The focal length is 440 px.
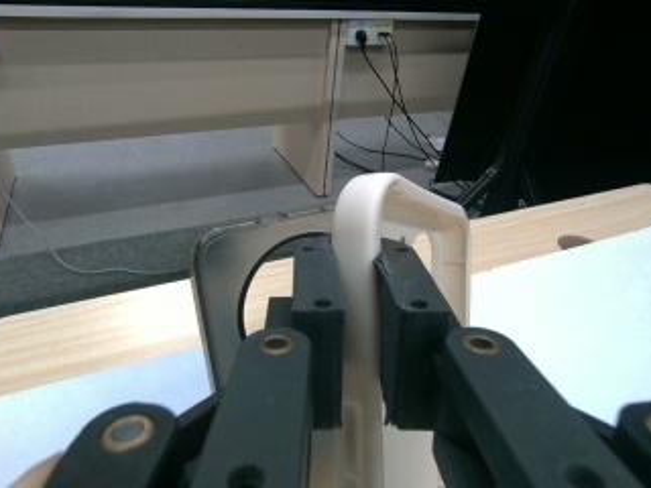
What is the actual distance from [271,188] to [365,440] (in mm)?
1835

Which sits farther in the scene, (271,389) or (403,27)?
(403,27)

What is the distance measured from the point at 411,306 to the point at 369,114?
170.8cm

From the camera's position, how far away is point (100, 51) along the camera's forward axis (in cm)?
125.0

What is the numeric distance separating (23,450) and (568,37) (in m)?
1.435

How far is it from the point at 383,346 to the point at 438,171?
1.585 metres

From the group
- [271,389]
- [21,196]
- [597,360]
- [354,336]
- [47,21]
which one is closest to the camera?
[271,389]

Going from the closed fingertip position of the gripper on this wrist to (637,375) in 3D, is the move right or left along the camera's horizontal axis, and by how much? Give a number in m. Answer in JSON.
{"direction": "right", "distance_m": 0.205}

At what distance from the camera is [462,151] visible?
60.02 inches

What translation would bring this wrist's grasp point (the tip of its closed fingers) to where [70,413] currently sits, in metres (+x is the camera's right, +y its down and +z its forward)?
(-0.153, 0.090, 0.133)

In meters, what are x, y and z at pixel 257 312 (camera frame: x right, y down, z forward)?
(-0.055, 0.055, 0.352)

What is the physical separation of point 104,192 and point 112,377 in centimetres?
170.9

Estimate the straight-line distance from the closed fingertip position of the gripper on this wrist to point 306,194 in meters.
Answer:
1.773

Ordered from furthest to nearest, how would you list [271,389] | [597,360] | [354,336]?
[597,360]
[354,336]
[271,389]

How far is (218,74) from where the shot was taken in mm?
1415

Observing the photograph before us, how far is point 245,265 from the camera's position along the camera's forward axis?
138mm

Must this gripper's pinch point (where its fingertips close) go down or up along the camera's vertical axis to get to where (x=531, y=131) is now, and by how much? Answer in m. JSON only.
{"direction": "up", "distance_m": 0.350}

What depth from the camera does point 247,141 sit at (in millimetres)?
2284

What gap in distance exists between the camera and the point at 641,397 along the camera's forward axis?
0.944ft

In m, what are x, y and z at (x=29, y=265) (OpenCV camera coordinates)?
(-0.944, 0.068, 1.376)

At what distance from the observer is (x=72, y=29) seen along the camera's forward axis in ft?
3.910

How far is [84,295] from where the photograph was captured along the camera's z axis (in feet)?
4.214

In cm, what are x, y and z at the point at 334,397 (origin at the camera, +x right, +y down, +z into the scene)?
(0.2, 2.9, 8.2)

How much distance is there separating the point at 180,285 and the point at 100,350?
85mm

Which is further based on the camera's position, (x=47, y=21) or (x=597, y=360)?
(x=47, y=21)

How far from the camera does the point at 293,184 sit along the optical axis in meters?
1.932

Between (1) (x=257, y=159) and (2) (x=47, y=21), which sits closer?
(2) (x=47, y=21)
